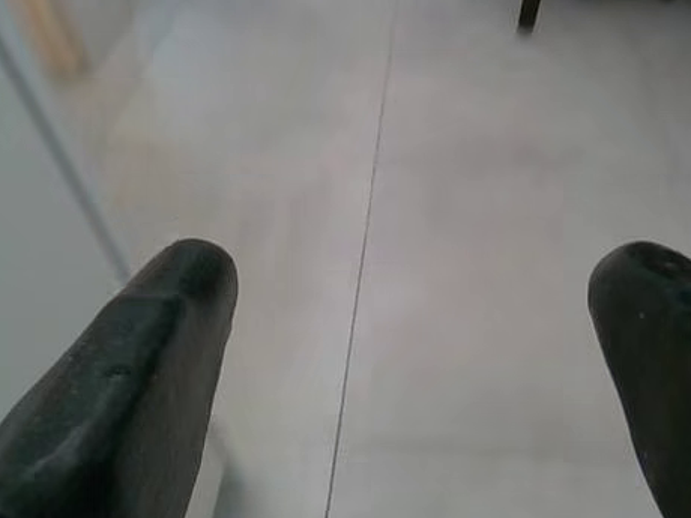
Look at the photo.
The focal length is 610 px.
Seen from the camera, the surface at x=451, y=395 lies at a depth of 32.9 inches.
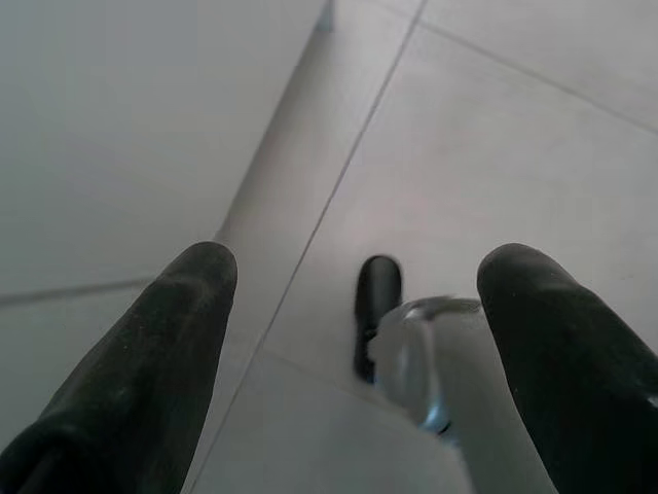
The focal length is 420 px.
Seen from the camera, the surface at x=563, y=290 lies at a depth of 3.0 inches.
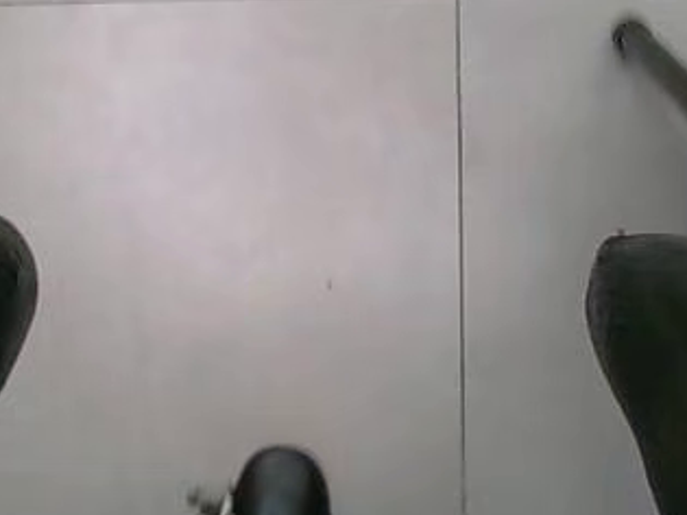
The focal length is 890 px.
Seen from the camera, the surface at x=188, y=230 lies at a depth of 26.2 inches.
